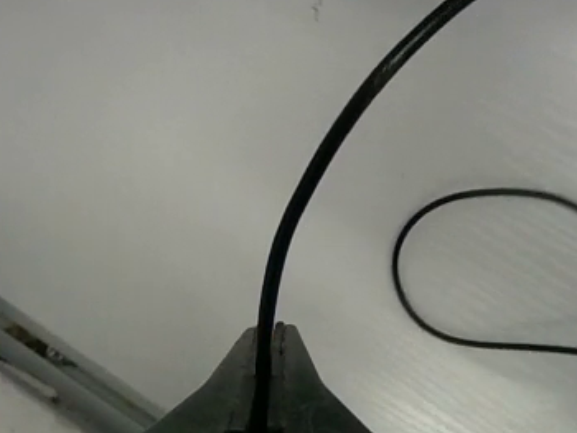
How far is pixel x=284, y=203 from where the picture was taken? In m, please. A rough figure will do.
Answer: Pixel x=284, y=203 sits about 0.27 meters away.
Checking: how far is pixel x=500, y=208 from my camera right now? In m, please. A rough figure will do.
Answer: About 0.24 meters from the camera.
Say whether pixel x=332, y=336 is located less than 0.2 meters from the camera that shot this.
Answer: No.
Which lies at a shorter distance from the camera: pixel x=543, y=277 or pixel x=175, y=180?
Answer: Pixel x=543, y=277, it seems.
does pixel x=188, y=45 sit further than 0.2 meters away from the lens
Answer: Yes.
